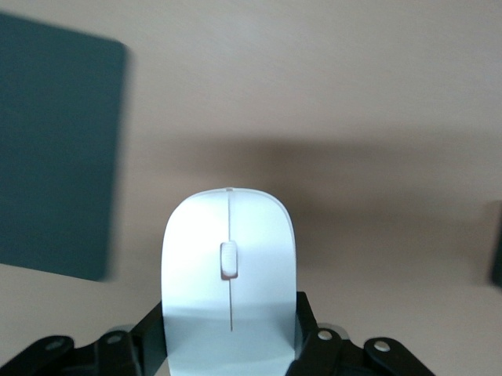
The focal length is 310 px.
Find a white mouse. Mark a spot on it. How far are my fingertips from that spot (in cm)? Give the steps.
Where the fingertips would meet: at (234, 306), depth ≈ 16.4 cm
White mouse: at (229, 256), depth ≈ 12.6 cm
Forward = object depth - fingertip depth = 12.6 - 16.4 = -3.8 cm
Right of the fingertips ≈ 0.0 cm
Down from the fingertips ≈ -3.5 cm
Straight-line distance = sqrt(forward^2 + right^2 + down^2) = sqrt((-3.8)^2 + 0.0^2 + (-3.5)^2) = 5.2 cm
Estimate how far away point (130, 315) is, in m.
0.29
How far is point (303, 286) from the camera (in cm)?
28.1
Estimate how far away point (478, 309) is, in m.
0.29
